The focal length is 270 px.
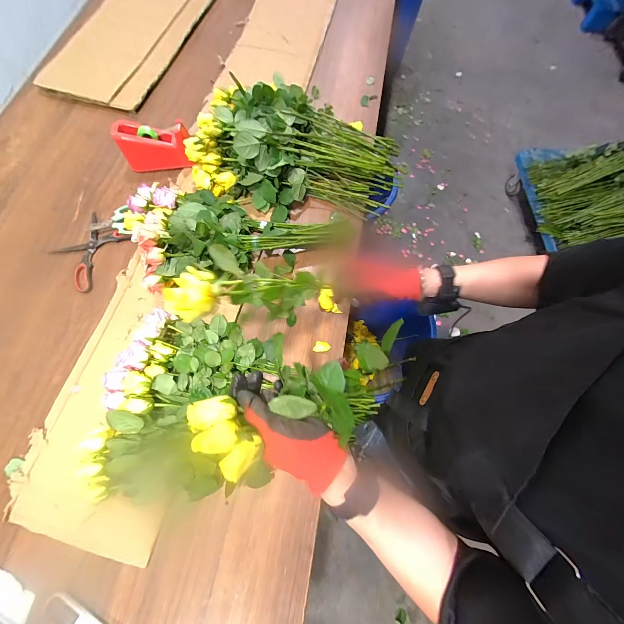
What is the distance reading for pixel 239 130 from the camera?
0.680 metres

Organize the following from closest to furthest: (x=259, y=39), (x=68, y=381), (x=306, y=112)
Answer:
1. (x=68, y=381)
2. (x=306, y=112)
3. (x=259, y=39)

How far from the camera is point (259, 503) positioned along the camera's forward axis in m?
0.533

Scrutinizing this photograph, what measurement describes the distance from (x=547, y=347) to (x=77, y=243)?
100.3cm

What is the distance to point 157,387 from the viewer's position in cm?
51.7

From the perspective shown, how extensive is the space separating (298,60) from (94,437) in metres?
1.463

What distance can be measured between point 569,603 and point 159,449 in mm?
575

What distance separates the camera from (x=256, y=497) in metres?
0.537

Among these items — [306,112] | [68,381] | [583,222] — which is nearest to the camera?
[68,381]

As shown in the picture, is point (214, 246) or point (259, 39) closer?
point (214, 246)

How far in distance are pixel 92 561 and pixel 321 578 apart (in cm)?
90.4

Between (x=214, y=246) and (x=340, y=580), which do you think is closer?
(x=214, y=246)

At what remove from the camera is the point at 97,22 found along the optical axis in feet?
3.442

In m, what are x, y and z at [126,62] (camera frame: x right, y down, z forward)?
(-0.678, -0.912, 0.989)

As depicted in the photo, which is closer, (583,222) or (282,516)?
(282,516)

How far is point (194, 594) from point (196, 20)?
1823 mm

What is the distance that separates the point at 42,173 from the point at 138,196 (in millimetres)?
405

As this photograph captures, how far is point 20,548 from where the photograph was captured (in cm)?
51.0

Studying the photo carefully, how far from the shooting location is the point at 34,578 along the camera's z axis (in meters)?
0.494

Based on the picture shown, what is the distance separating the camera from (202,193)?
0.682 metres

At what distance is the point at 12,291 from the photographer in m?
0.678

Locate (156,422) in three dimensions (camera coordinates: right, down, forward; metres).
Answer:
(-0.296, 0.210, 0.515)

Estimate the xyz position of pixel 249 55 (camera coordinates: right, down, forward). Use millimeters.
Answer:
(-244, -1006, 1061)
